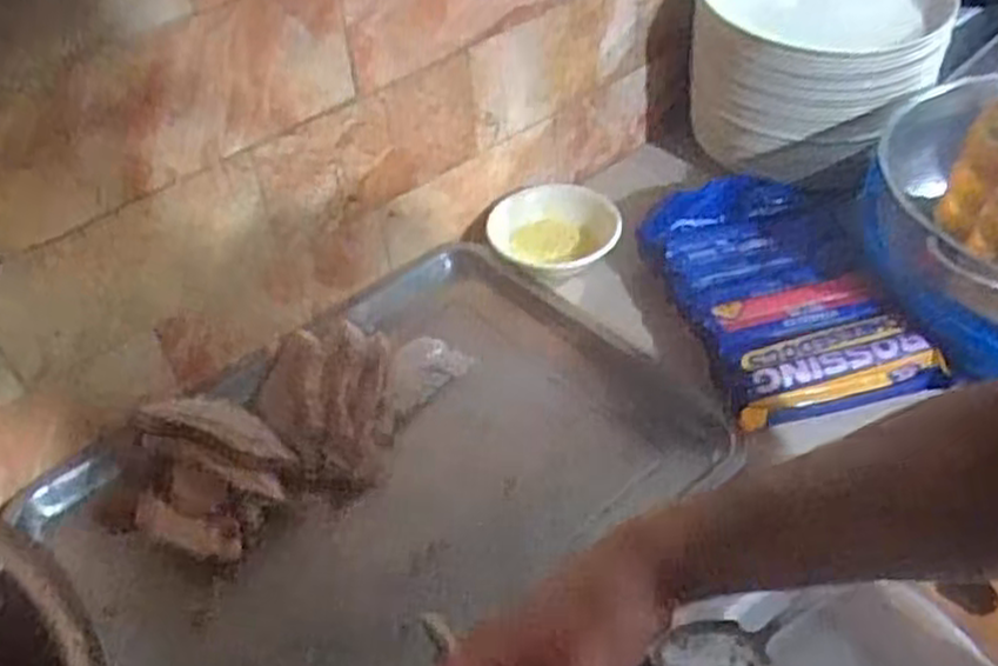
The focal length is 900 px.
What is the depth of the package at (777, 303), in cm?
73.6
